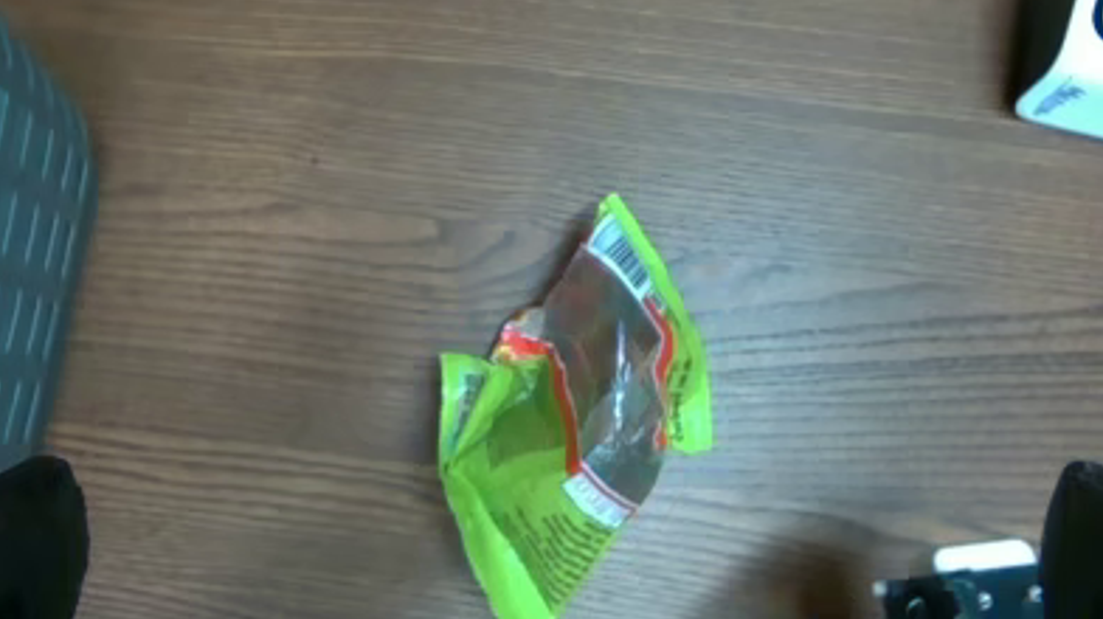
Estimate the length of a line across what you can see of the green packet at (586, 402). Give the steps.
Actual size ~ 14.3 cm
Edge pixels: (459, 526), (681, 311)
Size in pixels = sqrt((681 - 459)**2 + (526 - 311)**2) = 309 px
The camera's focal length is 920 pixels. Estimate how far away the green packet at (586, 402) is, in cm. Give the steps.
Depth = focal length * actual size / size in pixels = 920 * 14.3 / 309 = 42.6 cm
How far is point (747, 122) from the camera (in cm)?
50.5
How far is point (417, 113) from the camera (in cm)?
49.6
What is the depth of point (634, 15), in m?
0.517
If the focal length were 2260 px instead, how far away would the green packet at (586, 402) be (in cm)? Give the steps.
Depth = focal length * actual size / size in pixels = 2260 * 14.3 / 309 = 104.6 cm
